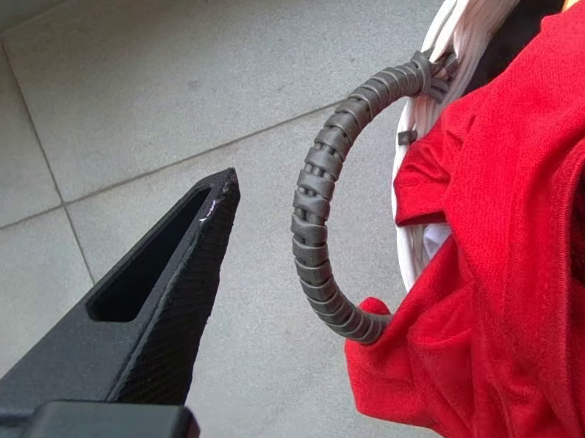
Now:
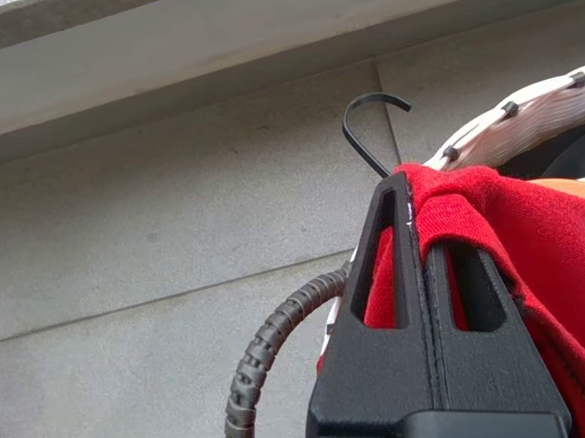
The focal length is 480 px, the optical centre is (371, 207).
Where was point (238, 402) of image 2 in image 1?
[304, 218]
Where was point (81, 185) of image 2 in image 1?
[109, 36]
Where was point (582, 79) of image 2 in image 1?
out of view
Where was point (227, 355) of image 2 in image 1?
[288, 199]
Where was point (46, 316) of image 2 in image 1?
[108, 175]
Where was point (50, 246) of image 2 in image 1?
[94, 105]
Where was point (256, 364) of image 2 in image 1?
[320, 173]
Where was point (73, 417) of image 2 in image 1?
hidden
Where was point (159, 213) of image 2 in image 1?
[195, 58]
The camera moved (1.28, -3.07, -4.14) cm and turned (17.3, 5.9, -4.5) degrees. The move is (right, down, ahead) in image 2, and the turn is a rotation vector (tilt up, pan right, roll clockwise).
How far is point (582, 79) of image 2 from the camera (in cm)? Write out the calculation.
Same point in image 1: out of view, so can't triangulate
Estimated depth ~ 26.4 cm
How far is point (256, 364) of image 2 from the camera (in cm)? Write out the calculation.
Same point in image 1: (320, 173)
Lens distortion: small
With the camera's turn undone = (320, 173) rotated by (-17.3, -5.9, 4.5) degrees = (264, 314)
Shift in y = 314 - 364 = -50 px
Pixels from centre = 314 - 207 = 107 px
Depth = (focal length * move down - pixels from centre * move ahead) / shift = (480 * (-3.07) - 107 * (-4.14)) / (-50) = (-1473.6 - (-442.98)) / (-50) = -1030.62 / (-50) = 20.6 cm
